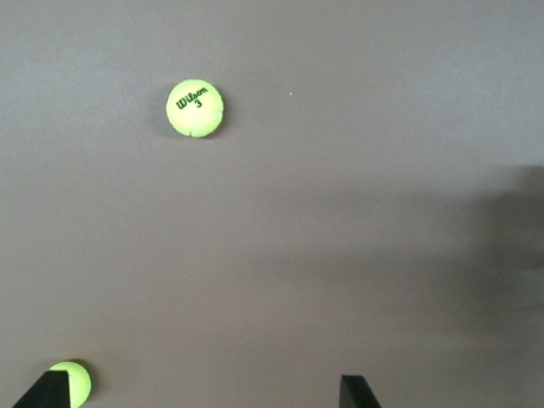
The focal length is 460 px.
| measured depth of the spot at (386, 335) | 66.4 centimeters |
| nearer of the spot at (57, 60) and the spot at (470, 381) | The spot at (57, 60) |
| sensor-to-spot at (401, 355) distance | 67.1 centimeters |
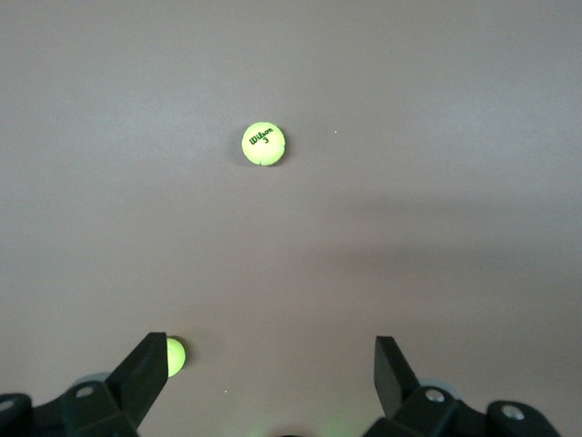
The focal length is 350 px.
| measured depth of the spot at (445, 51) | 57.5 centimeters |
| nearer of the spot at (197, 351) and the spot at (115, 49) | The spot at (115, 49) |
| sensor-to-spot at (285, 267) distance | 63.9 centimeters |
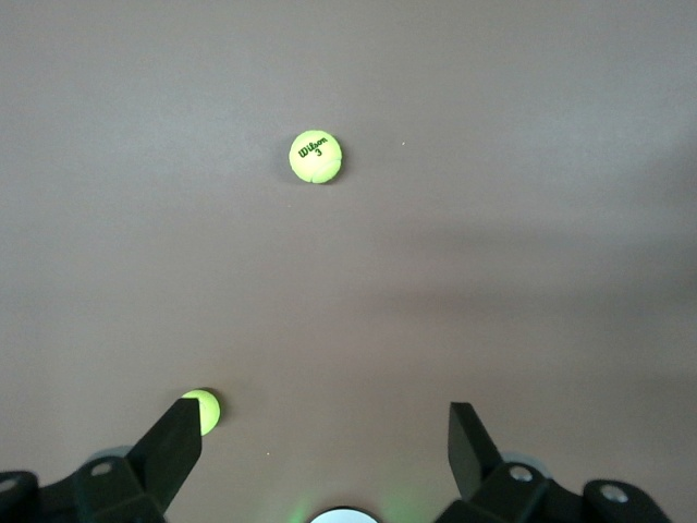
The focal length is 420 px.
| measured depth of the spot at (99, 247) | 61.7 centimeters |
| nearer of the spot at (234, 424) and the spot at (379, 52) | The spot at (379, 52) |
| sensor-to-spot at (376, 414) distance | 67.3 centimeters |
